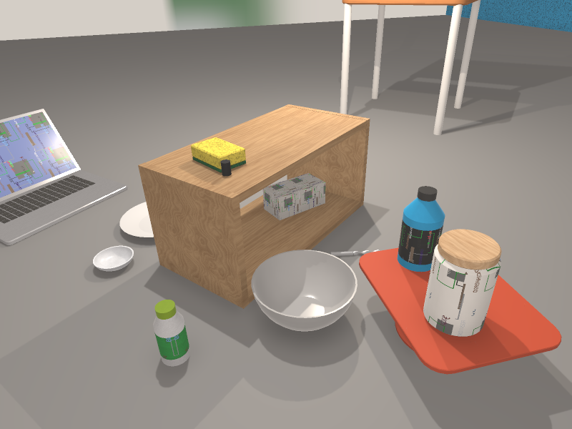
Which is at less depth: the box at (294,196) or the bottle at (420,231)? The bottle is nearer.
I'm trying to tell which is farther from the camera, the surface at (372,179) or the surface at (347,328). It would be the surface at (372,179).
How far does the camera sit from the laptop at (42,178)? The camera is 48.7 inches from the laptop at (42,178).
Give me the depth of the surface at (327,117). Maybe 39.5 inches.
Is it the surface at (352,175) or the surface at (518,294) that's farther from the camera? the surface at (352,175)
